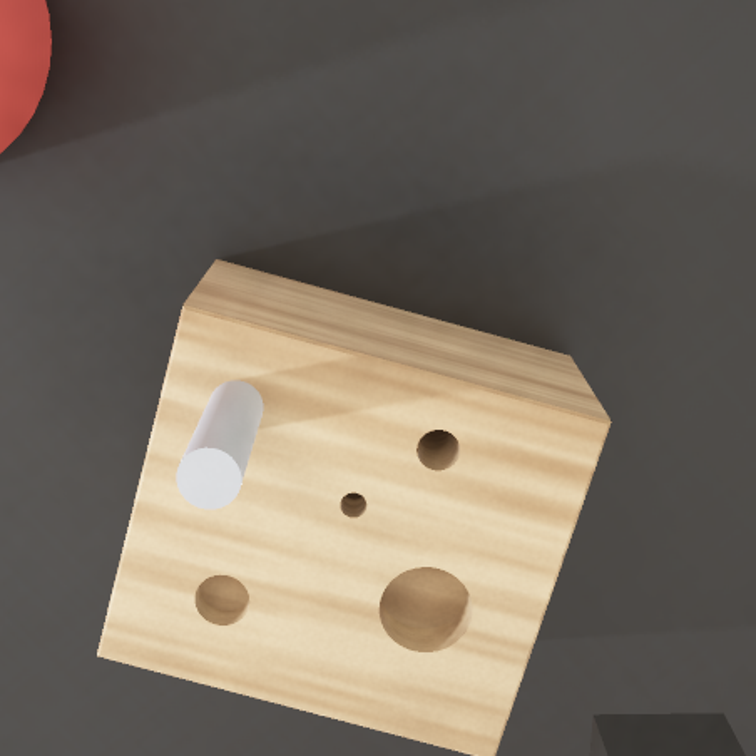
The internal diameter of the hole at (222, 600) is 0.9cm.
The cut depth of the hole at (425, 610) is 0.8cm.
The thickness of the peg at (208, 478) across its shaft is 0.8cm.
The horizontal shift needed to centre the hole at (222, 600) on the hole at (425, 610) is 3.2cm.
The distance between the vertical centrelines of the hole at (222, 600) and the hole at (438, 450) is 4.2cm.
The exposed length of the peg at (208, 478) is 3.2cm.
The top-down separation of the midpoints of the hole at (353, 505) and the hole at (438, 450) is 1.6cm.
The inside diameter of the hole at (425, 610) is 1.5cm.
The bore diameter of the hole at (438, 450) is 0.7cm.
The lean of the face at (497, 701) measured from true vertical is 90°.
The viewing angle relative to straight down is 15°.
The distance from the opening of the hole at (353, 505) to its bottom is 0.8cm.
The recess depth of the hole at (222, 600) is 0.5cm.
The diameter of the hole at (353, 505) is 0.4cm.
